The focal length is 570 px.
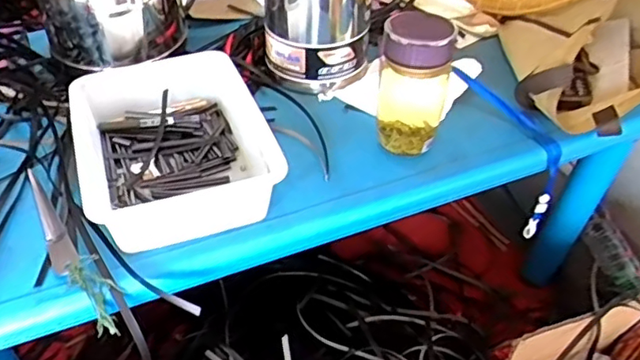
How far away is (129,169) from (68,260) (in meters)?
0.15

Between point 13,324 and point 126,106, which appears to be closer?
point 13,324

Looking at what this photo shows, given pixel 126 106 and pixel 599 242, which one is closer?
pixel 126 106

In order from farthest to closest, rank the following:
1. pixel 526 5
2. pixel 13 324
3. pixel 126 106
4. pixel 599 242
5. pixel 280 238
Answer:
1. pixel 599 242
2. pixel 526 5
3. pixel 126 106
4. pixel 280 238
5. pixel 13 324

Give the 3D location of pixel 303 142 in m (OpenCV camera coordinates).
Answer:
(-0.022, -0.047, 0.731)

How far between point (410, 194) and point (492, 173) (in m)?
0.12

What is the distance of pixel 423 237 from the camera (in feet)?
4.19

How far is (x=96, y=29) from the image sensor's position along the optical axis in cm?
78.9

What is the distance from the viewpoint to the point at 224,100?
0.74 m

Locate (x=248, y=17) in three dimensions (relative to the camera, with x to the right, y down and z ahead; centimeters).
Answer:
(-12.5, -28.2, 97.9)

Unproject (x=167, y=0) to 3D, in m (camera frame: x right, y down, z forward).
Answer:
(-0.225, -0.264, 0.818)

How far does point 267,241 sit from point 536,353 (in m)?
0.53

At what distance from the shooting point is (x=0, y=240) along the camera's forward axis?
59.5 centimetres

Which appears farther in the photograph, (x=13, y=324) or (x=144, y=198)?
(x=144, y=198)

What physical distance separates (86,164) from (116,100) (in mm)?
115

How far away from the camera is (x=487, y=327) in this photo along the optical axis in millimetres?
1092

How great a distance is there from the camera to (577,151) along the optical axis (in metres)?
0.74

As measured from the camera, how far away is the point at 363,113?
780 mm

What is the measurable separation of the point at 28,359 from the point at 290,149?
69.1cm

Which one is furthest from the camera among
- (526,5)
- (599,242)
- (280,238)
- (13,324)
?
(599,242)

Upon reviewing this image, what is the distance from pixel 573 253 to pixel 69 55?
40.70 inches

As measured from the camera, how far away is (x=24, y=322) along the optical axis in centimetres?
53.3

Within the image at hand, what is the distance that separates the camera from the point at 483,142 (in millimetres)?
741
